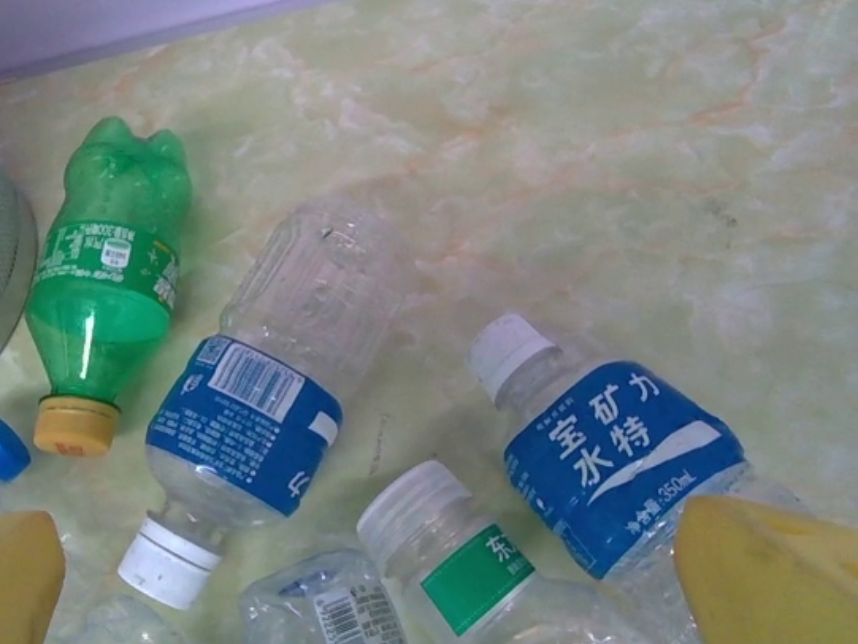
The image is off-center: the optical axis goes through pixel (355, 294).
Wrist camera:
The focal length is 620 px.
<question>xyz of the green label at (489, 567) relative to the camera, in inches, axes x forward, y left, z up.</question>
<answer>(7.4, -1.6, -3.3)</answer>
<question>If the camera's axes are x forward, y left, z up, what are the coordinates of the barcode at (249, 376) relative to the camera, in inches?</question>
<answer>(8.5, 1.4, -1.1)</answer>
